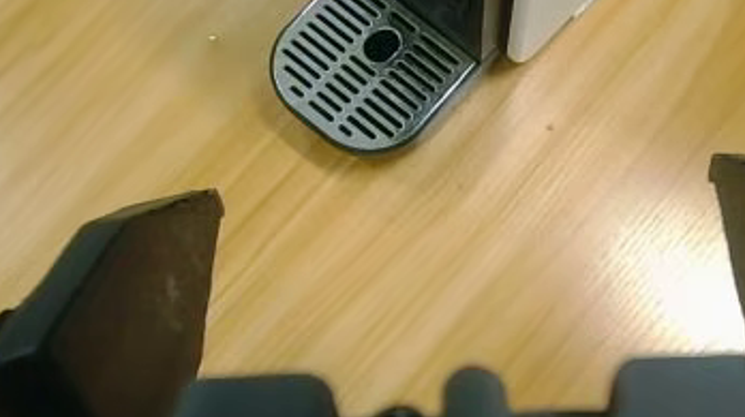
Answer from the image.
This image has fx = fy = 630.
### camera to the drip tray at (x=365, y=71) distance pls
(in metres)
0.304

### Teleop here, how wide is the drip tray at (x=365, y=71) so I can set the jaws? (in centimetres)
8.2

